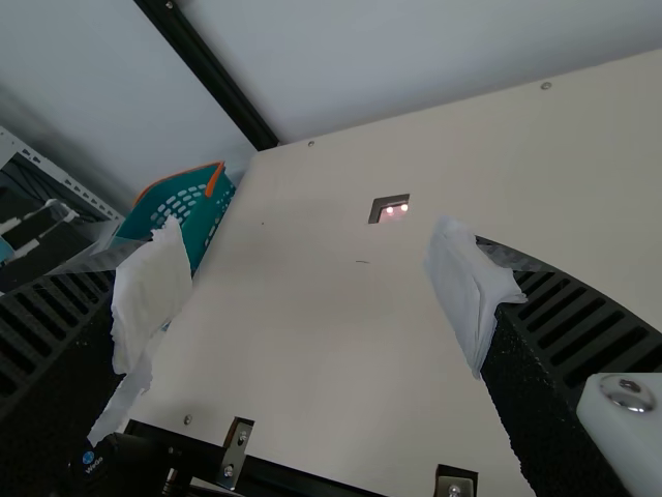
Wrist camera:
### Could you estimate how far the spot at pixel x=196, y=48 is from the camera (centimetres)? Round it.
75 centimeters.

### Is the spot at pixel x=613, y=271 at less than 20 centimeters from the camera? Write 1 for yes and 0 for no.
0

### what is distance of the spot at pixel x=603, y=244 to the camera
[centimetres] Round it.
Estimated at 44 centimeters.

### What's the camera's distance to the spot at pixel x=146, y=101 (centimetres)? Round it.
96 centimeters from the camera.

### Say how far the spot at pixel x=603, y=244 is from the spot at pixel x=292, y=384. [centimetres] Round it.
Straight line: 41 centimeters.

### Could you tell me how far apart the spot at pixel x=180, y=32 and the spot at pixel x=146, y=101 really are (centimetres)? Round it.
About 29 centimeters, straight-line.

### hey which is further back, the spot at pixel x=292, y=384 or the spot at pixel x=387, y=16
I think the spot at pixel x=387, y=16.

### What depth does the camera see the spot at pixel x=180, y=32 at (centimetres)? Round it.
About 72 centimeters from the camera.

